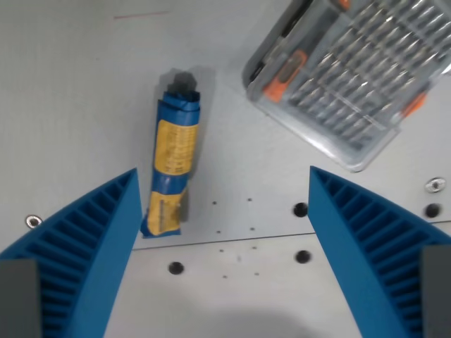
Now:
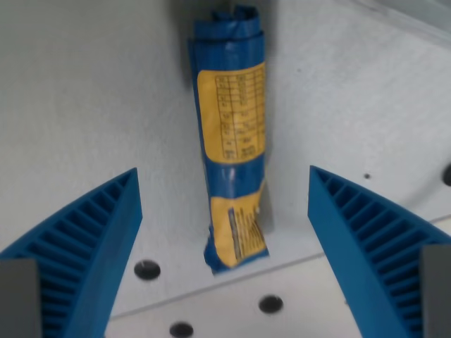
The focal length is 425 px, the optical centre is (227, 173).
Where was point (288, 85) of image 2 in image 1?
[212, 137]
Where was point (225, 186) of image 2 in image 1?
[162, 186]
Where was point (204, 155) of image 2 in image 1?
[153, 166]
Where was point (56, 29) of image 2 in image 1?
[83, 74]
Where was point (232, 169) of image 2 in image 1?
[168, 177]
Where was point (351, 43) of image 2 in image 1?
[251, 123]
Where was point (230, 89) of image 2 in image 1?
[176, 134]
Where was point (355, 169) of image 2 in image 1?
[243, 194]
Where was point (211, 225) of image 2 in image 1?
[148, 208]
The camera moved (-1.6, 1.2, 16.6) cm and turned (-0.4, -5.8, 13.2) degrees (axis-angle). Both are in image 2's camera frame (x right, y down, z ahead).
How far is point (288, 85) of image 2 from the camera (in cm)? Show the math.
Match in image 1: (212, 137)
Lens distortion: small
Corrected for the turn = (212, 137) rotated by (0.4, 5.8, -13.2) degrees = (247, 133)
Parallax in y = 133 − 85 = 48 px
Pixels from centre = 133 − 173 = -40 px
Depth = (focal length × move down − pixels from centre × move ahead) / parallax = (425 × 1.2 − (-40) × 16.6) / 48 = (510 − (-664)) / 48 = 1174 / 48 = 24.5 cm
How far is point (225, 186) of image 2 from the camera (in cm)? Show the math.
Match in image 1: (162, 186)
Lens distortion: small
Corrected for the turn = (162, 186) rotated by (0.4, 5.8, -13.2) degrees = (209, 192)
Parallax in x = 209 − 225 = -16 px
Pixels from centre = 209 − 227 = -18 px
Depth = (focal length × move right − pixels from centre × move ahead) / parallax = (425 × (-1.6) − (-18) × 16.6) / (-16) = (-680 − (-298.8)) / (-16) = -381.2 / (-16) = 23.8 cm
